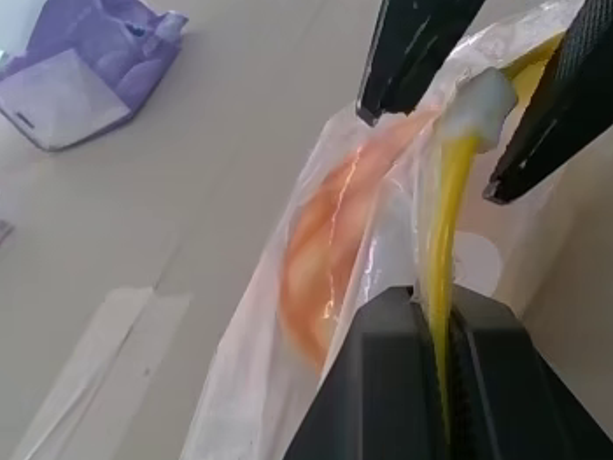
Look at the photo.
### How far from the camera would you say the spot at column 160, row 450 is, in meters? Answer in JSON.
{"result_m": 0.229}

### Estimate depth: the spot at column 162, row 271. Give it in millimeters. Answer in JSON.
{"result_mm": 313}

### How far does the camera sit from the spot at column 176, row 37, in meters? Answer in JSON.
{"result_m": 0.520}

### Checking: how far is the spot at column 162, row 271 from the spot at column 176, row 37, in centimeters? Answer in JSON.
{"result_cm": 26.3}

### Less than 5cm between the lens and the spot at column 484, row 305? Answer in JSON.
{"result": false}

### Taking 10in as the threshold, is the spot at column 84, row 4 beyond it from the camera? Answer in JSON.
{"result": true}

